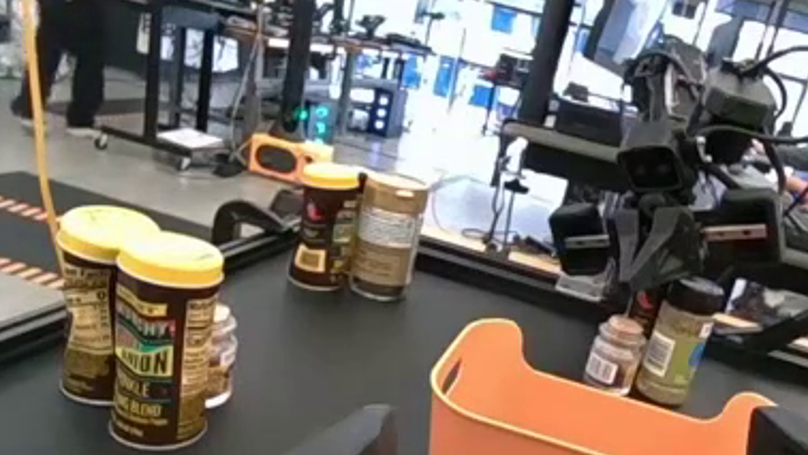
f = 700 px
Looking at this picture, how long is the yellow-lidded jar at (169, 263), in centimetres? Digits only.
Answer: 11.5
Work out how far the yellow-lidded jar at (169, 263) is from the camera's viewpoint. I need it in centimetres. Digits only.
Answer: 34.2
